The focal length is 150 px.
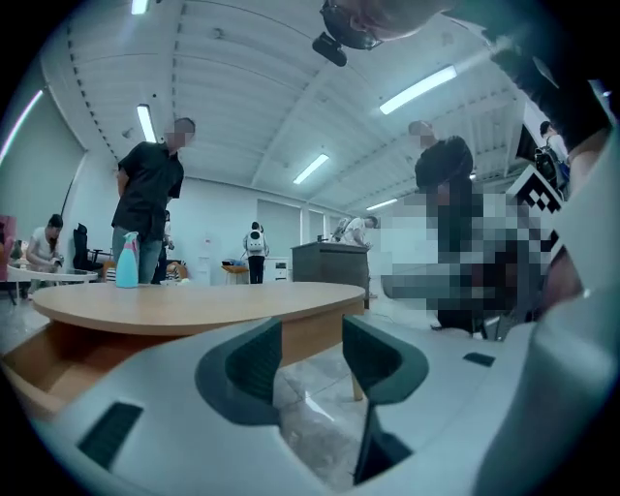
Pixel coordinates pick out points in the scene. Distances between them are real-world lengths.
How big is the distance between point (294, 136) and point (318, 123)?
1.632 feet

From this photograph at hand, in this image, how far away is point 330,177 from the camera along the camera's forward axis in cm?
359.5

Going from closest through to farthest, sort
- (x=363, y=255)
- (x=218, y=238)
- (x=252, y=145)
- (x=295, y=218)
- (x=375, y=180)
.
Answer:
(x=363, y=255) → (x=252, y=145) → (x=218, y=238) → (x=375, y=180) → (x=295, y=218)

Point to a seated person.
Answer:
[41, 247]

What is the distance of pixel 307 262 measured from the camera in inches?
53.04

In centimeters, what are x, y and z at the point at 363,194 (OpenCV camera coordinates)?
(174.3, -177.3, 444.5)

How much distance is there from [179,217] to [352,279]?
3646 millimetres

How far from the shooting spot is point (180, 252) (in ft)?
8.286

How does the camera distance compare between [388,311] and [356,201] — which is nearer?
[388,311]

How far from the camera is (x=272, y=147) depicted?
7.573ft

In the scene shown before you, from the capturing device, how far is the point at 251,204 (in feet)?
12.079

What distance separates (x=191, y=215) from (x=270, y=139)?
237.2 cm

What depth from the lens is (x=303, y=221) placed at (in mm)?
4682

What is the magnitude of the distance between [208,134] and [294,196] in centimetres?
278.7

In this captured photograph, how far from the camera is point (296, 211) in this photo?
4628mm

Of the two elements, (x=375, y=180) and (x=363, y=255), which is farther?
(x=375, y=180)

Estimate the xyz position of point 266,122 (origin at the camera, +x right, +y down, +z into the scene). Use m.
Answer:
(-0.703, -2.050, 1.888)

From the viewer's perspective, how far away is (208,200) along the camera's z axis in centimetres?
300.0
